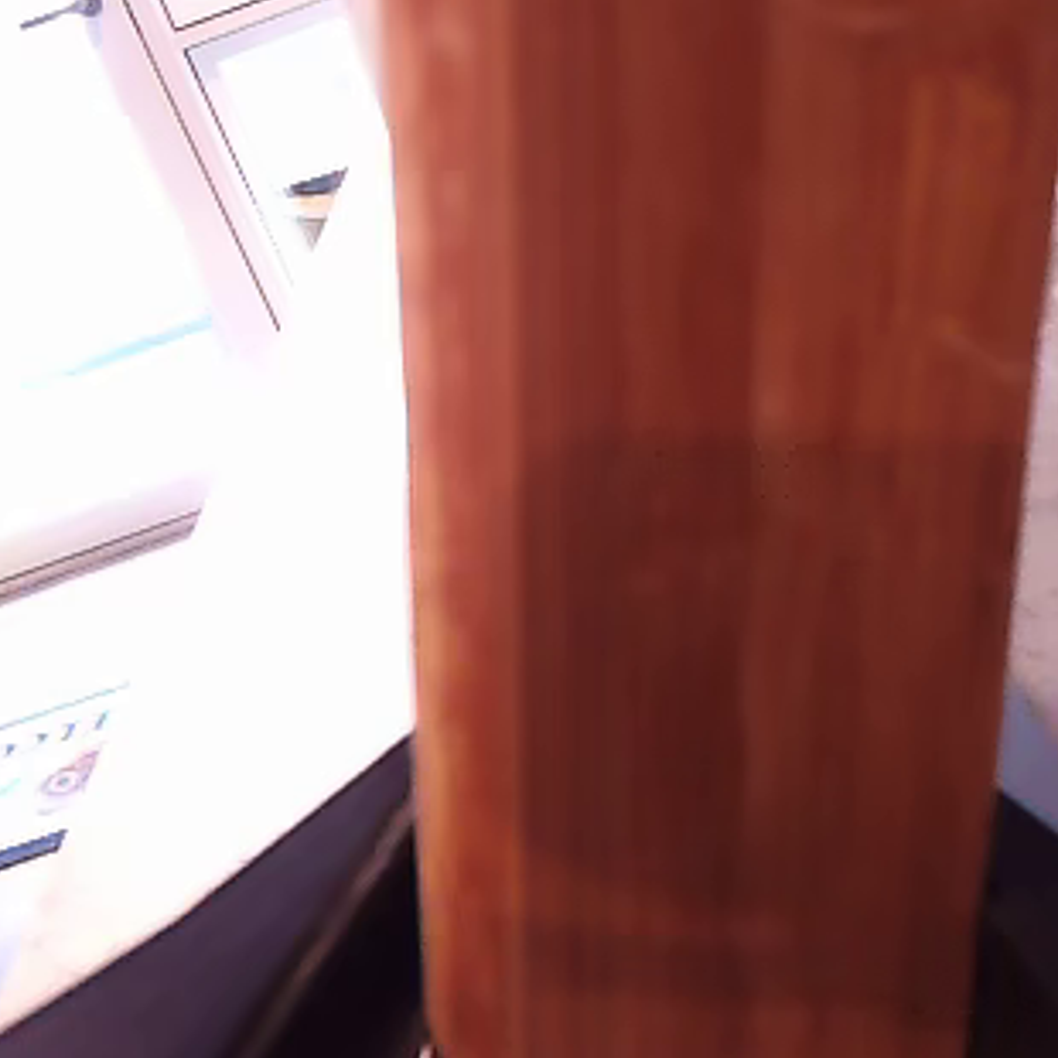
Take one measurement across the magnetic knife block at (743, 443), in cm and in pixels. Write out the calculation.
Real size ≈ 3.6 cm
Edges: (411, 443), (1025, 443)
Apparent size = 1025 − 411 = 614 px
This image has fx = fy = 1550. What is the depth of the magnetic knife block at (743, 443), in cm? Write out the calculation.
Depth = focal length × real size ÷ apparent size = 1550 × 3.6 ÷ 614 = 9.1 cm
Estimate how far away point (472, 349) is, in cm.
8.7
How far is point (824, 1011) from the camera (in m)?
0.105
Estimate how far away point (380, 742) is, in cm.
40.2
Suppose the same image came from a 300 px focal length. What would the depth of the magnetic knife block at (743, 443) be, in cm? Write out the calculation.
Depth = focal length × real size ÷ apparent size = 300 × 3.6 ÷ 614 = 1.8 cm
